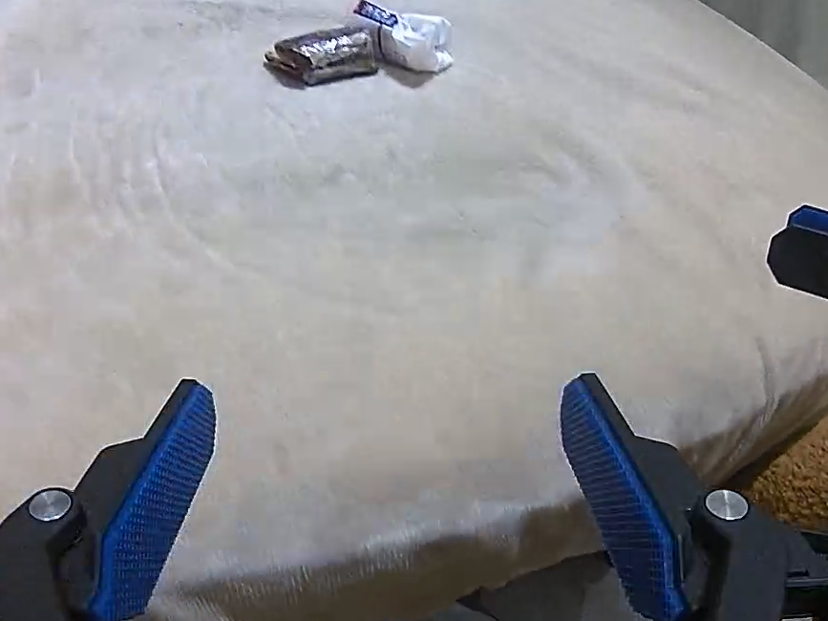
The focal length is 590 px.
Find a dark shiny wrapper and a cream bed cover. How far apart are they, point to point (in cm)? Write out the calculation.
Dark shiny wrapper: at (338, 53), depth ≈ 35.0 cm
Cream bed cover: at (9, 182), depth ≈ 24.6 cm
Gap in the image plane ≈ 17.8 cm
Depth gap = 35.0 − 24.6 = 10.4 cm
Distance = √(gap in the image plane² + depth gap²) = √(17.8² + 10.4²) = 20.6 cm
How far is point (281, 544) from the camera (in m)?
0.182
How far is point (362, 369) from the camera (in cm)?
22.9
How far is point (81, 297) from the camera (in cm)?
21.6
